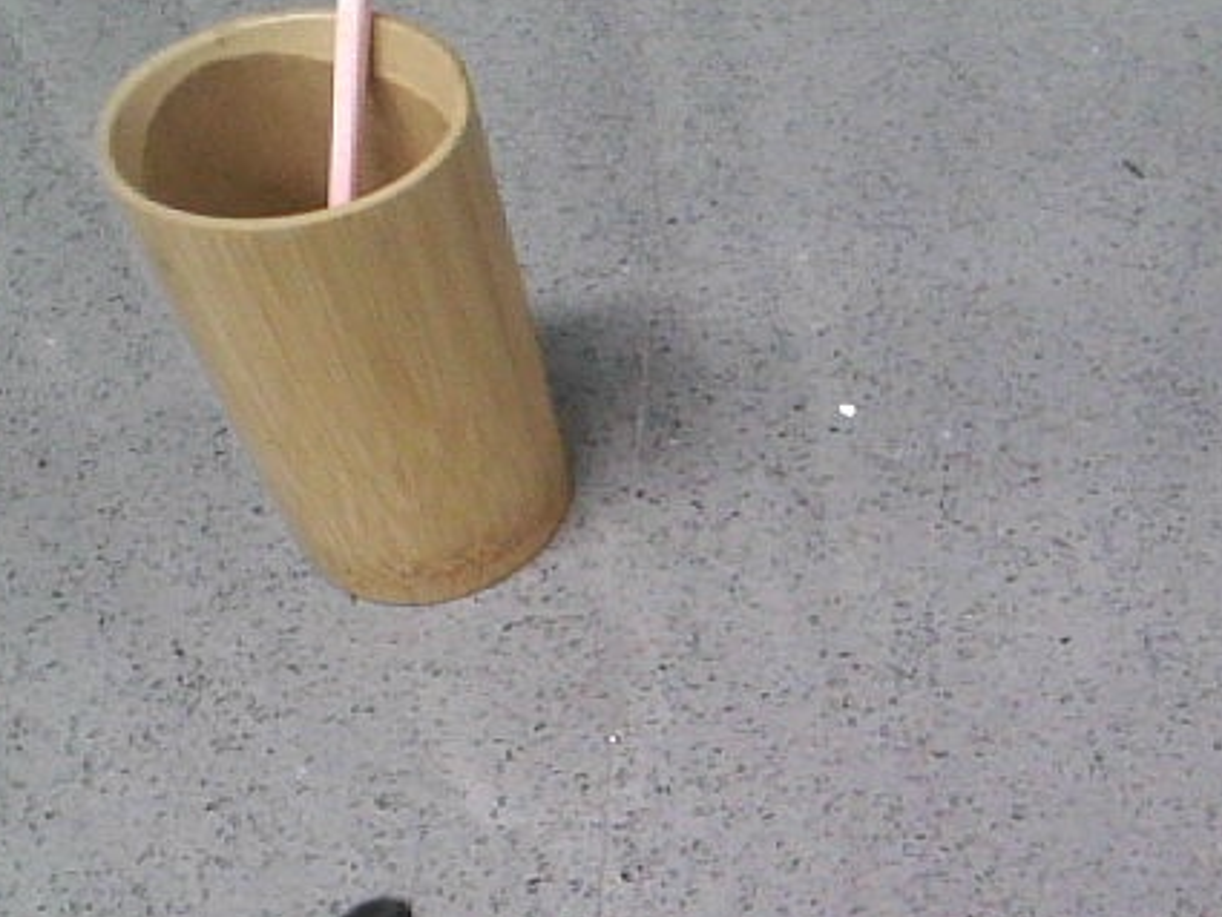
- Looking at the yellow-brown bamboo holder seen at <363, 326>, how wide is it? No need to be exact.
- 7 cm
